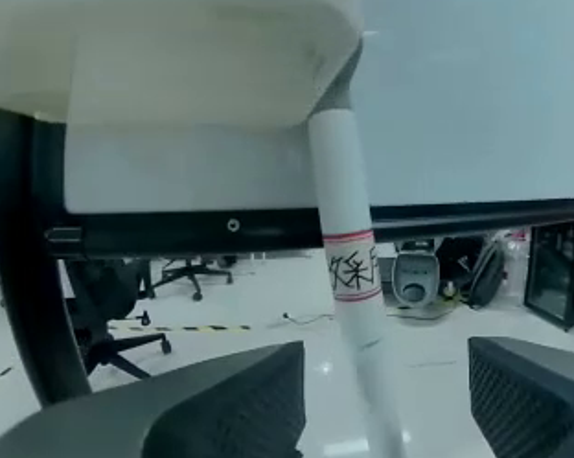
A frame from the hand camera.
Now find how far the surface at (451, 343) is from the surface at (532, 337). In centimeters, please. As the crow flies, the surface at (532, 337) to the surface at (451, 343) is 45.0 cm.
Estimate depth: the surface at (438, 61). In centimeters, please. From where the picture was taken, the surface at (438, 61) is about 12.5 cm away.
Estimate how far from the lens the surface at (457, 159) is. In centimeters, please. The depth of the surface at (457, 159) is 13.4 cm.
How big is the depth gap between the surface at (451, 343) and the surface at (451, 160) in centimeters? Along the optical axis, the surface at (451, 343) is offset behind the surface at (451, 160) by 107.4 cm.
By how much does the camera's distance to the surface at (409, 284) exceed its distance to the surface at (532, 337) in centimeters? The depth of the surface at (409, 284) exceeds that of the surface at (532, 337) by 60.6 cm.
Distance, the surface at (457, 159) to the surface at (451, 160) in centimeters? The distance separating the surface at (457, 159) and the surface at (451, 160) is roughly 0.4 cm.
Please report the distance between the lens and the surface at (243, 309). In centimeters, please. In camera coordinates, the surface at (243, 309) has a depth of 183.0 cm.
